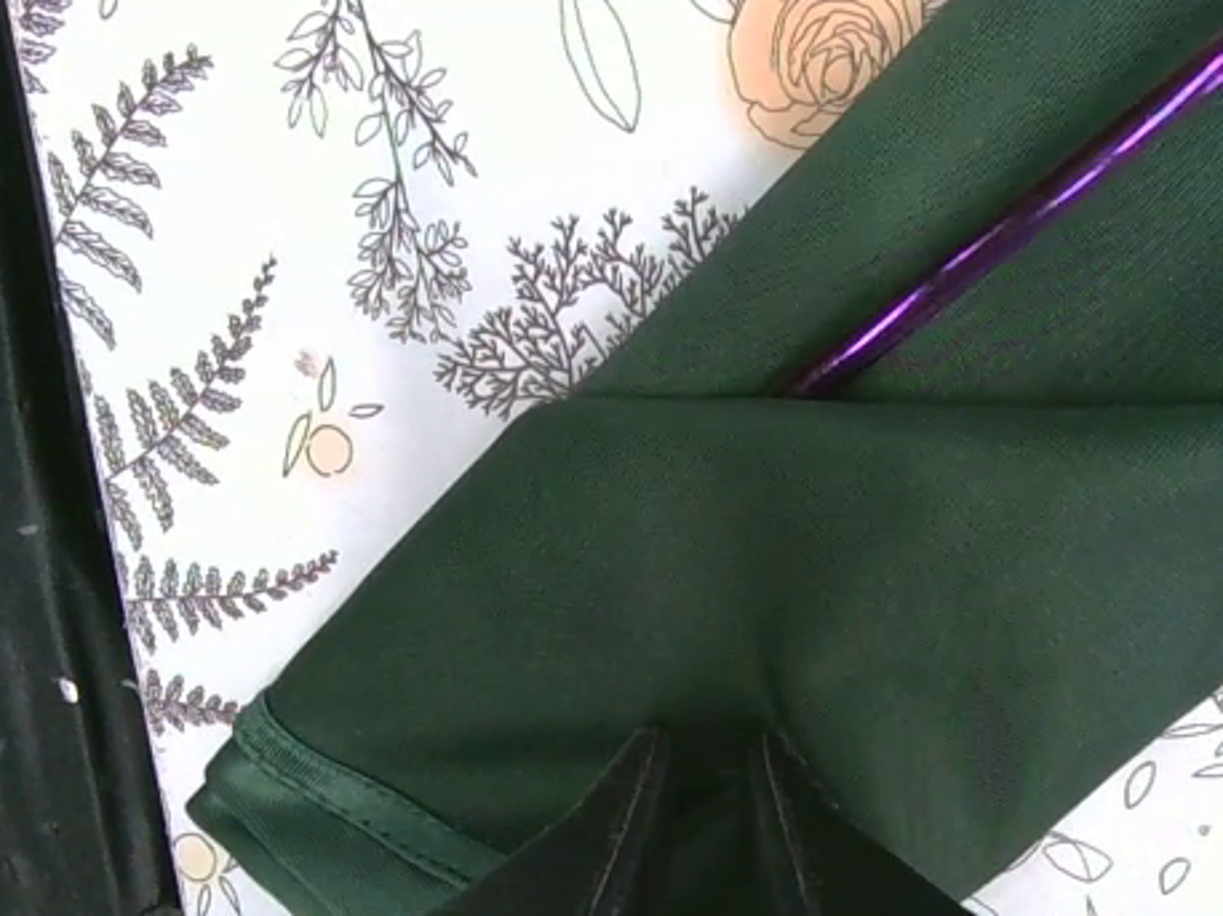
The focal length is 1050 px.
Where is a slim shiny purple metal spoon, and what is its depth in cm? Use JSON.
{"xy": [1109, 145], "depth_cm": 12.3}
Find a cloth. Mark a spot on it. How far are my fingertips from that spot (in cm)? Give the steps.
Where the fingertips would meet: pixel (706, 753), depth: about 14.9 cm
Cloth: pixel (973, 572), depth: about 12.6 cm
Forward = object depth - fingertip depth = 12.6 - 14.9 = -2.3 cm
Right of the fingertips: about 3.2 cm
Down from the fingertips: about -2.5 cm
Total distance = sqrt(forward^2 + right^2 + down^2) = sqrt((-2.3)^2 + 3.2^2 + (-2.5)^2) = 4.7 cm
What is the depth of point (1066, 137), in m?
0.123
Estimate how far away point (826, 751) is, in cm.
13.6
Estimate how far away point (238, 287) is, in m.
0.152
